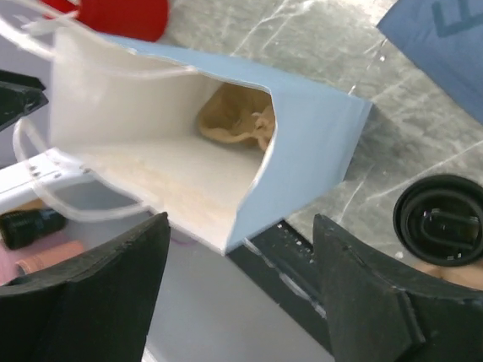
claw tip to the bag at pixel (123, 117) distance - 256 millimeters
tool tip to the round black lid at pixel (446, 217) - 231 millimeters
